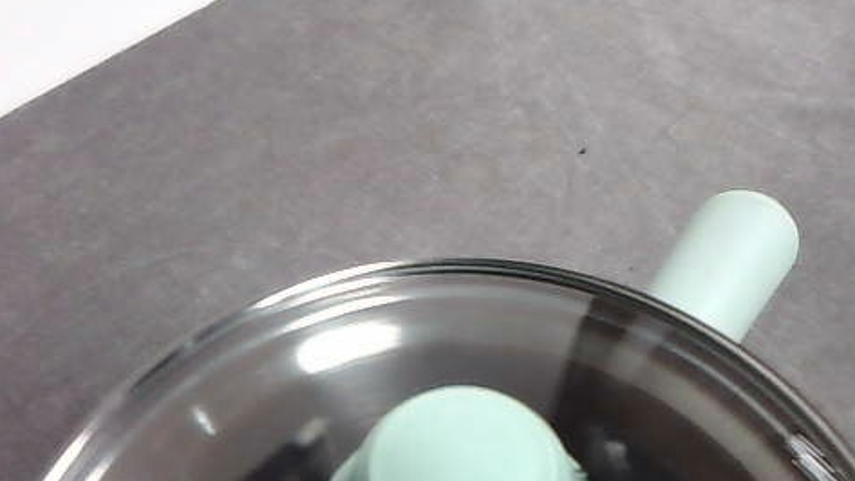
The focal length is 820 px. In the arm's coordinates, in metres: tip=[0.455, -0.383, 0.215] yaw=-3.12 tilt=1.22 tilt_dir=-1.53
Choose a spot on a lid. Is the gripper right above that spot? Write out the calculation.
Lid: at (349, 344)
Spot straight below the gripper: (464, 453)
Gap right in the image ~ -0.029 m
Gap up in the image ~ 0.057 m
Image right, in the arm's axes = (cos(yaw), sin(yaw)) = (cos(-3.12), sin(-3.12)) = (-1.000, -0.022)
Image up, in the arm's axes = (-sin(yaw), cos(yaw)) = (0.022, -1.000)
Move = gap right * image right + gap up * image up = -0.029 * (-1.000, -0.022) + 0.057 * (0.022, -1.000) = (0.030, -0.056) m
New position = tip + move = (0.455, -0.383) + (0.030, -0.056) = (0.485, -0.439) m
Distance to move = sqrt(0.030**2 + (-0.056)**2) = 0.064 m
Lined up (within 0.02 m)? 0.064 >= 0.02, so no
